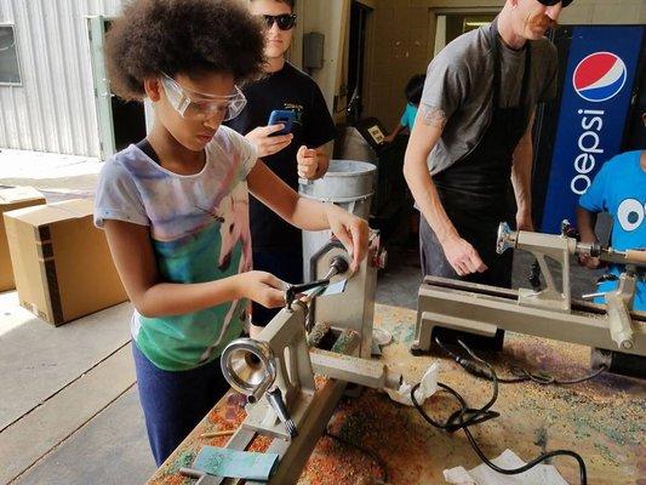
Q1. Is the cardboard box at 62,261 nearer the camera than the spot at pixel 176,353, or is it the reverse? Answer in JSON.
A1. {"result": "spot at pixel 176,353"}

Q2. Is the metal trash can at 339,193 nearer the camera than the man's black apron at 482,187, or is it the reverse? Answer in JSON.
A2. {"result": "man's black apron"}

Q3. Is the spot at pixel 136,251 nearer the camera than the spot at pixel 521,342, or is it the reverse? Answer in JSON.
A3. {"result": "spot at pixel 136,251"}

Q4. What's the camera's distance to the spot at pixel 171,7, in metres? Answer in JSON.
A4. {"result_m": 1.28}

